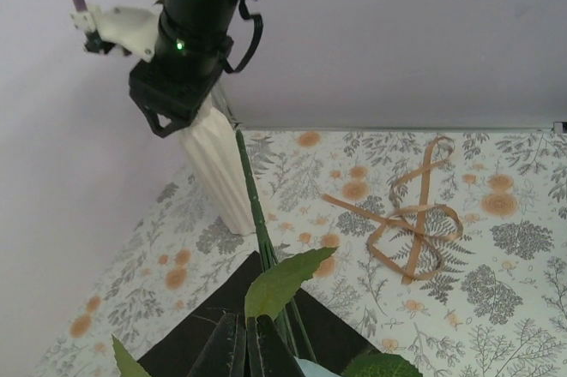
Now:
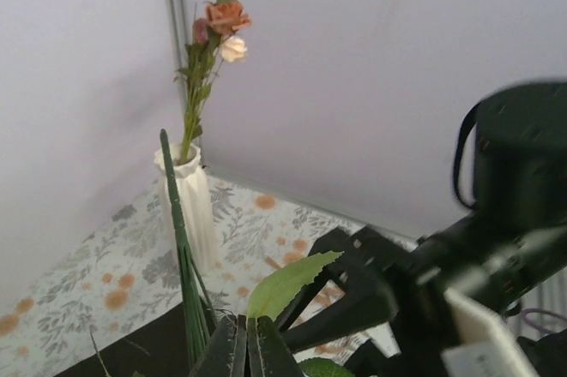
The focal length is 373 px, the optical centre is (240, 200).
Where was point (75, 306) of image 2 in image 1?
[139, 293]
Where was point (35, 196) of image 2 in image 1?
[70, 195]
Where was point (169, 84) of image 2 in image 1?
hidden
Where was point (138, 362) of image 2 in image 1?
[210, 334]
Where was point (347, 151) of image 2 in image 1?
[387, 50]
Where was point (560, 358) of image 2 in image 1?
moved
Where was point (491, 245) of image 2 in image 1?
moved
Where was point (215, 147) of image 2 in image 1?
[243, 100]
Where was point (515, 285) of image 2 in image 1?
moved
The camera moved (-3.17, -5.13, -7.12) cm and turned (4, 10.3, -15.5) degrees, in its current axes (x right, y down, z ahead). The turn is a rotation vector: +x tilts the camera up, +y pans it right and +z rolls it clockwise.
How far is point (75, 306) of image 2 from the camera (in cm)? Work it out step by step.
Match in image 1: (139, 293)
Lens distortion: small
Corrected for the turn = (139, 293) rotated by (-4, -10.3, 15.5) degrees = (33, 286)
Parallax in x = 33 − 75 = -42 px
Pixels from centre = 33 − 240 = -207 px
Depth = (focal length × move right − pixels from centre × move ahead) / parallax = (373 × (-3.17) − (-207) × (-7.12)) / (-42) = (-1182.41 − 1473.84) / (-42) = -2656.25 / (-42) = 63.2 cm
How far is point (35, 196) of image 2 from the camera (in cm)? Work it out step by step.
Match in image 1: (70, 195)
Lens distortion: small
Corrected for the turn = (70, 195) rotated by (-4, -10.3, 15.5) degrees = (-13, 162)
Parallax in x = -13 − 35 = -48 px
Pixels from centre = -13 − 240 = -253 px
Depth = (focal length × move right − pixels from centre × move ahead) / parallax = (373 × (-3.17) − (-253) × (-7.12)) / (-48) = (-1182.41 − 1801.36) / (-48) = -2983.77 / (-48) = 62.2 cm
